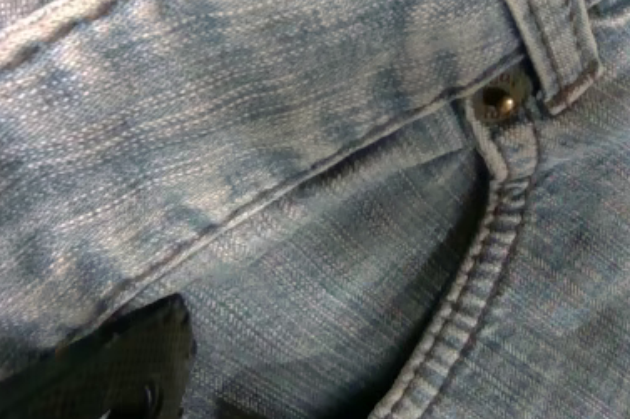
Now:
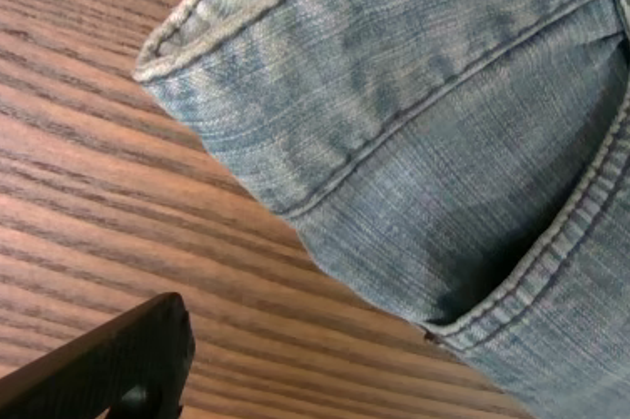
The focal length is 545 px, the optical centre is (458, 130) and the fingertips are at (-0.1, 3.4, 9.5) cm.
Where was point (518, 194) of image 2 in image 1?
[349, 343]
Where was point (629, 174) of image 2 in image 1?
[496, 304]
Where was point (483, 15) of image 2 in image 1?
[249, 152]
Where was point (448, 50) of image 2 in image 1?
[195, 201]
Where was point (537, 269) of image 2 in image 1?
out of view
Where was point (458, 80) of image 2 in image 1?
[223, 229]
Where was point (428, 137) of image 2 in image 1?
[205, 287]
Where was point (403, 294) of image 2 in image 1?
out of view
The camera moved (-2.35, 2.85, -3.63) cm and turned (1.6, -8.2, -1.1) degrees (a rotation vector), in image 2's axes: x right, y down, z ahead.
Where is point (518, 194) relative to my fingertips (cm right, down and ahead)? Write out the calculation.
Same point in image 1: (349, 343)
Lens distortion: small
Without the rotation = (349, 343) rotated by (-1.6, 8.2, 1.1) degrees = (423, 355)
Parallax in y = 355 - 194 = 161 px
Pixels from centre = 355 - 130 = 225 px
Depth = (focal length · move down - pixels from centre · move ahead) / parallax = (545 · 2.85 - 225 · (-3.63)) / 161 = (1553.25 - (-816.75)) / 161 = 2370 / 161 = 14.7 cm
Right of the camera = (x - centre x) · depth / focal length = (518 - 458) · 14.7 / 545 = 1.6 cm
Down from the camera = (y - centre y) · depth / focal length = (194 - 130) · 14.7 / 545 = 1.7 cm
Offset = (right, down, depth) - fingertips = (1.6, 1.7, 14.7) - (-0.1, 3.4, 9.5) = (1.7, -1.7, 5.2) cm
Between the fingers? no
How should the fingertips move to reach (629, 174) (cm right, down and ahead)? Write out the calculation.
Same point in image 1: (496, 304)
Lens distortion: small
Without the rotation = (496, 304) rotated by (-1.6, 8.2, 1.1) degrees = (573, 326)
Parallax in y = 326 - 174 = 152 px
Pixels from centre = 326 - 130 = 196 px
Depth = (focal length · move down - pixels from centre · move ahead) / parallax = (545 · 2.85 - 196 · (-3.63)) / 152 = (1553.25 - (-711.48)) / 152 = 2264.73 / 152 = 14.9 cm
Right of the camera = (x - centre x) · depth / focal length = (629 - 458) · 14.9 / 545 = 4.7 cm
Down from the camera = (y - centre y) · depth / focal length = (174 - 130) · 14.9 / 545 = 1.2 cm
Offset = (right, down, depth) - fingertips = (4.7, 1.2, 14.9) - (-0.1, 3.4, 9.5) = (4.8, -2.2, 5.4) cm
Between the fingers? no
